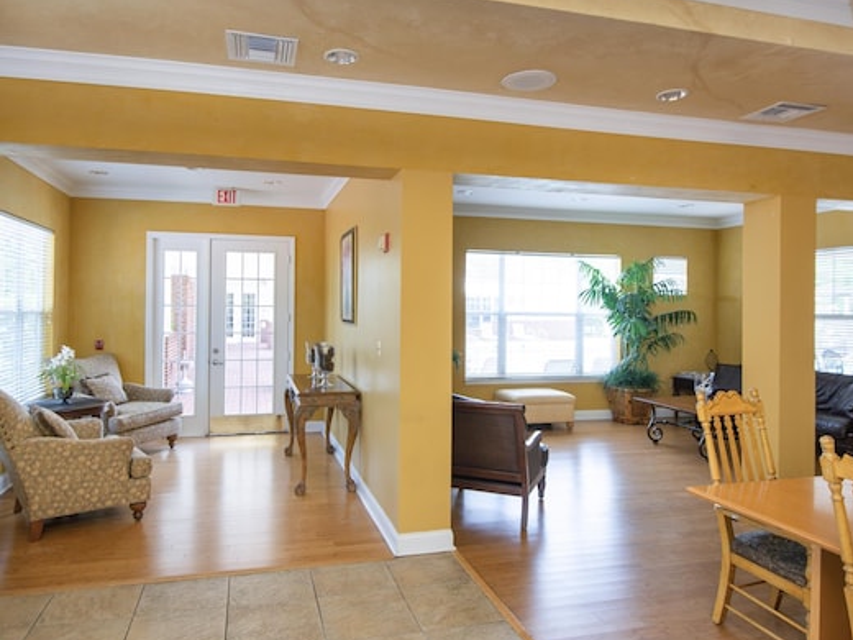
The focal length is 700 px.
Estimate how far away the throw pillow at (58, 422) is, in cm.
440.6
